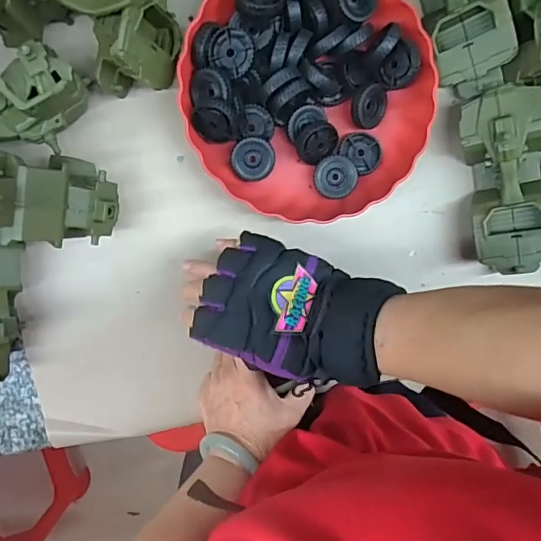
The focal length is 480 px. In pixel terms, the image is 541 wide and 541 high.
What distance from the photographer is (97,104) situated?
481mm

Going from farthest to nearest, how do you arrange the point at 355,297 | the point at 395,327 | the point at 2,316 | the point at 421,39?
the point at 421,39 > the point at 2,316 > the point at 355,297 > the point at 395,327

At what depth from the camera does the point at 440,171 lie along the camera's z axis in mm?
548

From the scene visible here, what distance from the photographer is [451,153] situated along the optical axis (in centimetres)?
55.0

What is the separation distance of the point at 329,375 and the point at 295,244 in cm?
16.8

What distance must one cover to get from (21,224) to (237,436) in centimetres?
25.5

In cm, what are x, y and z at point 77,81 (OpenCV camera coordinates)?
(-17.2, -16.8, 43.1)

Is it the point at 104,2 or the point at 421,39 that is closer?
the point at 104,2

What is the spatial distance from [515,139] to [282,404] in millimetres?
328

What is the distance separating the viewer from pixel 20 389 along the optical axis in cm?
49.1

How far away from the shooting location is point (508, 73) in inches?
19.64

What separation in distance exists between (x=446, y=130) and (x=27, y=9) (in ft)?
1.402

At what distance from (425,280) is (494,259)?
74mm

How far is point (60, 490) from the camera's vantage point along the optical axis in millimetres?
1071

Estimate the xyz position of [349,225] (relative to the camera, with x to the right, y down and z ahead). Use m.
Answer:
(0.086, -0.048, 0.535)

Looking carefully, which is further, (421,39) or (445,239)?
(445,239)

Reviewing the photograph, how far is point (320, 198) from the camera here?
0.509 m

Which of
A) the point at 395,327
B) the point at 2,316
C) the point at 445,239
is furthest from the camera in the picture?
the point at 445,239

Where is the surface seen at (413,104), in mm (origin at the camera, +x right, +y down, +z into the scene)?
(143, -166, 502)

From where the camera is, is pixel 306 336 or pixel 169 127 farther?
pixel 169 127

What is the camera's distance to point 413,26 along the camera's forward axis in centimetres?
48.0

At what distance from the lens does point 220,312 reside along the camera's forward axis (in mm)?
396

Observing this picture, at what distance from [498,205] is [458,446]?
0.244 metres
